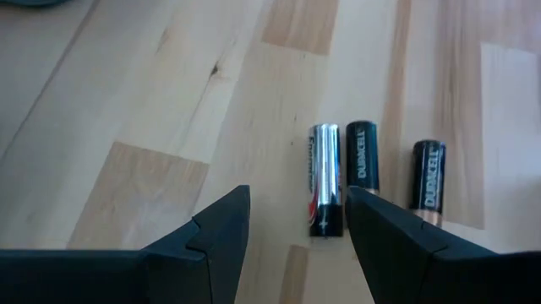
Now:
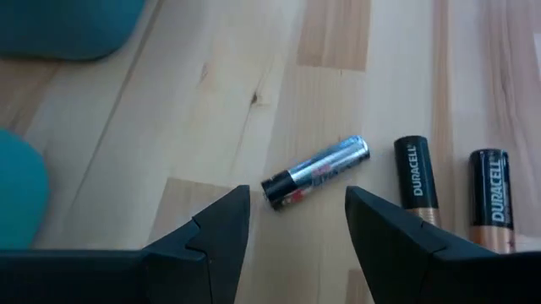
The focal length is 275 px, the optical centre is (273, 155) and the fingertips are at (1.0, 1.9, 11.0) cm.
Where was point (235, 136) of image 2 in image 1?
[191, 105]
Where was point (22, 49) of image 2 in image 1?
out of view
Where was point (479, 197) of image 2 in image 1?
[417, 183]
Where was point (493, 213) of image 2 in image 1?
[426, 198]
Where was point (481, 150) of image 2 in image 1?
[424, 141]
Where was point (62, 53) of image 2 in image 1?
out of view
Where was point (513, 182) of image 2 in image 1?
[447, 172]
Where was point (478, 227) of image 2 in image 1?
[414, 210]
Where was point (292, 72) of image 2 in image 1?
[256, 49]
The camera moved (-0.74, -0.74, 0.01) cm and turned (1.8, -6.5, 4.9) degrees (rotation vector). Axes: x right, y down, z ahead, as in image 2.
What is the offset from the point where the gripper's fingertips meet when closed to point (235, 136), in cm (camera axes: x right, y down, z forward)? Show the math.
In image 1: (191, 105)
Lens distortion: small
Without the rotation = (191, 105) rotated by (-1.8, 6.5, -4.9) degrees = (221, 121)
Disparity in y = 121 - 136 = -15 px
Pixels from centre = 121 - 155 = -34 px
Depth = (focal length * move down - pixels from centre * move ahead) / disparity = (275 * (-0.74) - (-34) * 0.01) / (-15) = (-203.5 - (-0.34)) / (-15) = -203.16 / (-15) = 13.5 cm
Right of the camera = (x - centre x) * depth / focal length = (235 - 273) * 13.5 / 275 = -1.9 cm
Down from the camera = (y - centre y) * depth / focal length = (136 - 155) * 13.5 / 275 = -0.9 cm
Offset = (right, down, depth) - fingertips = (-1.9, -0.9, 13.5) - (1.0, 1.9, 11.0) = (-2.9, -2.8, 2.5) cm
Between the fingers? no
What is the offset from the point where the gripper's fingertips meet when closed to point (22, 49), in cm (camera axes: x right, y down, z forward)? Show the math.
In image 1: out of view, so can't triangulate
Depth ~ 14.7 cm
Right of the camera ~ -13.6 cm
Down from the camera ~ -5.7 cm
Offset = (right, down, depth) - fingertips = (-13.6, -5.7, 14.7) - (1.0, 1.9, 11.0) = (-14.6, -7.6, 3.7) cm
Between the fingers? no
